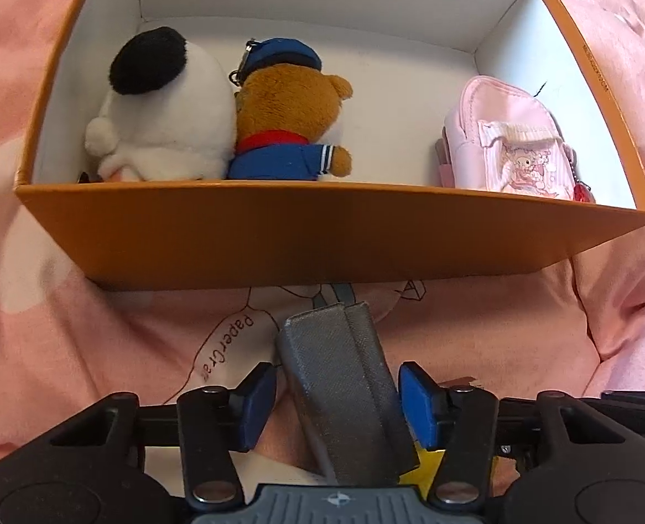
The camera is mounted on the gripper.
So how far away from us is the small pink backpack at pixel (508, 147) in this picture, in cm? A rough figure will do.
around 22 cm
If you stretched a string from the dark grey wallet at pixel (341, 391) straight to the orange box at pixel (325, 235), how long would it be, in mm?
around 57 mm
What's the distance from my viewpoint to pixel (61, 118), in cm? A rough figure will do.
around 12 cm
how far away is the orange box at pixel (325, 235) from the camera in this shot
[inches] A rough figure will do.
around 6 in
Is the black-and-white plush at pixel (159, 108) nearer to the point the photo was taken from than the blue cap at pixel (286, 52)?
yes
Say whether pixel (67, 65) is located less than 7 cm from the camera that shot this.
no
